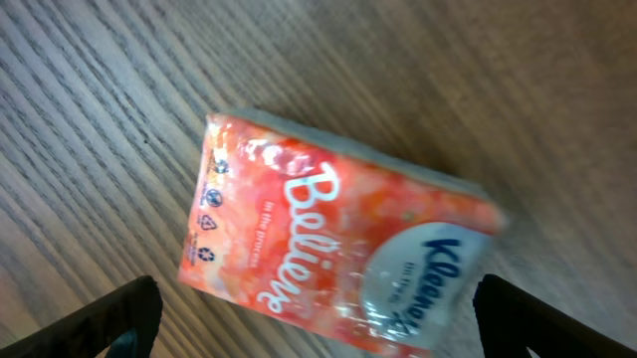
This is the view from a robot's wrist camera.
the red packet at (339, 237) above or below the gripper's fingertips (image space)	Above.
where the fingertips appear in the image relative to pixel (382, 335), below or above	Above.
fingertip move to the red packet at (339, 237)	0.6 cm to the right, 2.7 cm up and 0.9 cm back.
